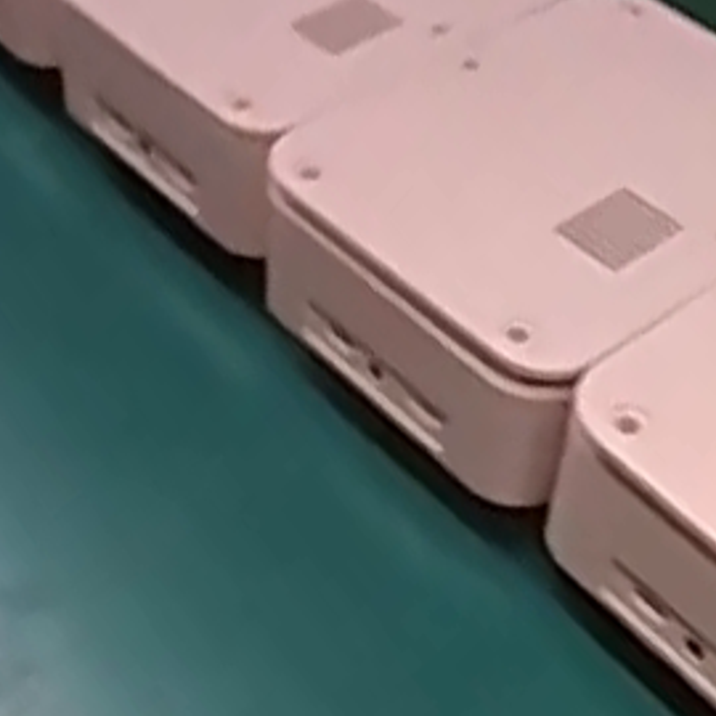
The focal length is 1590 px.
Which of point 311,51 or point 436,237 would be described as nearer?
point 436,237

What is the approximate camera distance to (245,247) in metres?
0.398

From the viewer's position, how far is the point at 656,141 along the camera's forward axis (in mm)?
383

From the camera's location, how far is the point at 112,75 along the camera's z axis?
422 millimetres

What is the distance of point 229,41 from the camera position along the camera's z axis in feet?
1.321

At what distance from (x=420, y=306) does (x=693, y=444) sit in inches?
2.56

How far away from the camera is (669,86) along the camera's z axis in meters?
0.398

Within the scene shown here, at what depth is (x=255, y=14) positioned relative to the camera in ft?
1.358

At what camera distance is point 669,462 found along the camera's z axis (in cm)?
31.1

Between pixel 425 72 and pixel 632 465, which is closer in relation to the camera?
pixel 632 465

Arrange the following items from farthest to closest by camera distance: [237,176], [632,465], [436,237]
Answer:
[237,176] > [436,237] > [632,465]

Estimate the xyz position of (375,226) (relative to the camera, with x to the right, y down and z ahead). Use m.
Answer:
(0.004, -0.029, 0.355)

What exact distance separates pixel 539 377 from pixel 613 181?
0.066 metres

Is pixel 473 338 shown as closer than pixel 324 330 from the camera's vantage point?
Yes

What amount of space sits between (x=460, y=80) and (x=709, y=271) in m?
0.083

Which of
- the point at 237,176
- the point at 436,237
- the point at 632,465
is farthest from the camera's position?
the point at 237,176

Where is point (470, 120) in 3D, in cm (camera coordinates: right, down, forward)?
(2.7, -5.7, 38.6)

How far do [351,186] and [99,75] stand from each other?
9.8 centimetres

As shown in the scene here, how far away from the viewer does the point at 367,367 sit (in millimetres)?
377

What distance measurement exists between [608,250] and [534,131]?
0.140ft

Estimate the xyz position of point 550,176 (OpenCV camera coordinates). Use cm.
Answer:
(4.4, -4.2, 37.2)

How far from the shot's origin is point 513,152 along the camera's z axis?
378mm

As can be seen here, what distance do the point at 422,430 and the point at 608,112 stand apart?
0.299 ft
